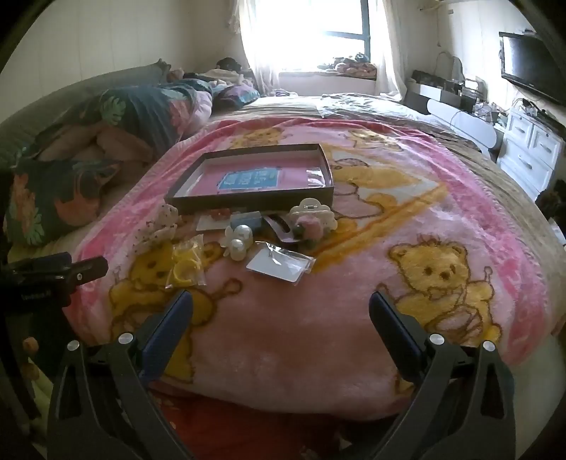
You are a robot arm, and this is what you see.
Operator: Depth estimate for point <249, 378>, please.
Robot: Point <249, 378> has a depth from the camera of 18.0 cm.
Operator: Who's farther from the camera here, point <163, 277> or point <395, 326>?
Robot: Of the two, point <163, 277> and point <395, 326>, the farther is point <163, 277>.
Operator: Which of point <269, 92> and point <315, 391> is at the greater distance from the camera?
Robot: Between point <315, 391> and point <269, 92>, the one that lies farther from the camera is point <269, 92>.
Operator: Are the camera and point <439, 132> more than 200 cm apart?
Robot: Nope
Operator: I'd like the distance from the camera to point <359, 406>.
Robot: The camera's distance to point <359, 406> comes out to 15.6 cm.
